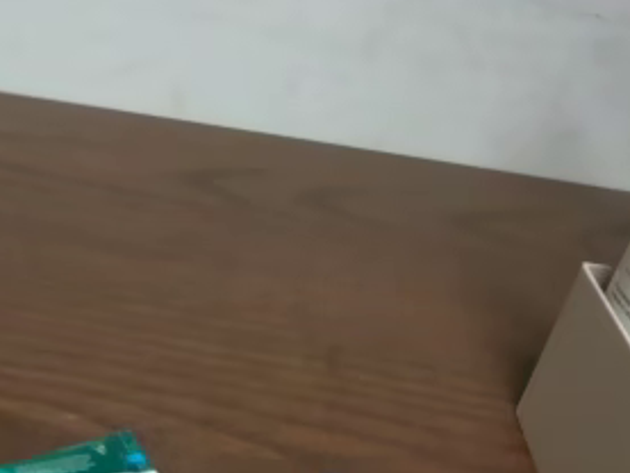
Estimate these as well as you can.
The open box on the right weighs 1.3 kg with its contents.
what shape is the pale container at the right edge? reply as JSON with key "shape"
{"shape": "boxy, with straight edges"}
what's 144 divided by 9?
It's 16
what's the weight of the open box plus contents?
The box and its contents weigh 1.3 kg.
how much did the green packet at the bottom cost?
The photo doesn't show a price, so I can't tell.
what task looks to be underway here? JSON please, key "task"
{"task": "unclear, no action is visible; possibly handling items on a wooden surface"}
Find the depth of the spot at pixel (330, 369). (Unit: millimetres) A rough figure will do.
The distance between the lens and the spot at pixel (330, 369) is 374 mm.
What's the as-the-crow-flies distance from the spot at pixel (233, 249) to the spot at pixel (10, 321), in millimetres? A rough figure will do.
Measured in 3D, the distance from the spot at pixel (233, 249) to the spot at pixel (10, 321) is 142 mm.
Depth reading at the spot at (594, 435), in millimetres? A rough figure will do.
Measured from the camera, the spot at (594, 435) is 292 mm away.
